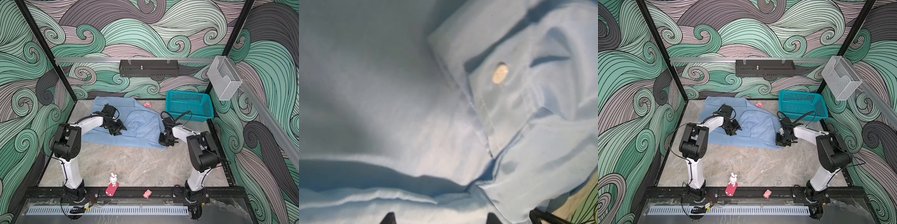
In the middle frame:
Along the hand's own axes, what displacement gets it to the white button @ x=500, y=73 (centimeters)? Number only. Use signs: + is left and up and forward.
-3.8, 5.6, 5.1
